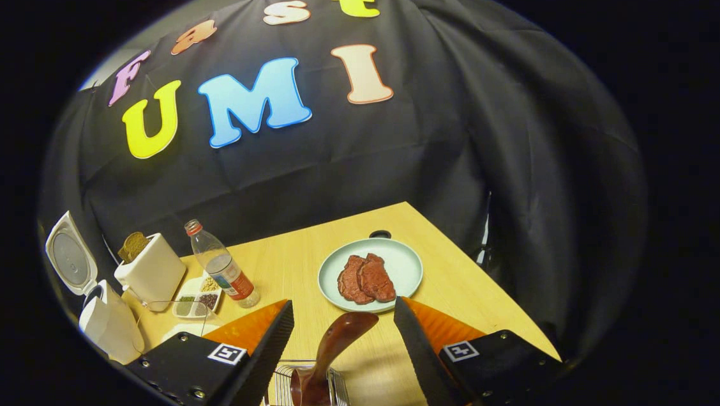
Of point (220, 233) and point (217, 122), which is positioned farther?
point (220, 233)

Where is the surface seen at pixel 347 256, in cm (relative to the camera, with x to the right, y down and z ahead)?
(-2.6, 13.2, 43.0)

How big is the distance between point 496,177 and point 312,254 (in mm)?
664

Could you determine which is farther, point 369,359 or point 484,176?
point 484,176

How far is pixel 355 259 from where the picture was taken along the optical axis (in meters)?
0.40

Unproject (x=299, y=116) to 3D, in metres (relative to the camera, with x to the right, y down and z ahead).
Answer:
(-0.186, -0.316, 0.578)

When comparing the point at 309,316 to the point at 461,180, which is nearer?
the point at 309,316

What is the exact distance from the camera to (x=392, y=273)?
0.36m

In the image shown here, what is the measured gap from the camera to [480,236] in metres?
0.78

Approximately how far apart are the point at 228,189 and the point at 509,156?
0.96 m

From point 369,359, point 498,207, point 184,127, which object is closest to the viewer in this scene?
point 369,359

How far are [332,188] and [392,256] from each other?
36.1 cm

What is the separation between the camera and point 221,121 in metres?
0.51

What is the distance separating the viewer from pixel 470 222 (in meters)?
0.77

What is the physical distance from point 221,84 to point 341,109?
1.461 ft

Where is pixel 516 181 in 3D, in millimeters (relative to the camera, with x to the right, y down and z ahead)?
(527, -89, 536)

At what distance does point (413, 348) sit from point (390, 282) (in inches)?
9.68

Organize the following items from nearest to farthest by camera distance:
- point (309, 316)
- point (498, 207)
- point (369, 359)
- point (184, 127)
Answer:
point (369, 359) → point (309, 316) → point (184, 127) → point (498, 207)

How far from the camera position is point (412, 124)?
66.0cm

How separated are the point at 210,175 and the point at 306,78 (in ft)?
1.60

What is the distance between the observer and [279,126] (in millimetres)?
573

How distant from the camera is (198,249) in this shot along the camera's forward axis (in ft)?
0.85

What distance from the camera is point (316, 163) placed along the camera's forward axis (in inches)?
25.06
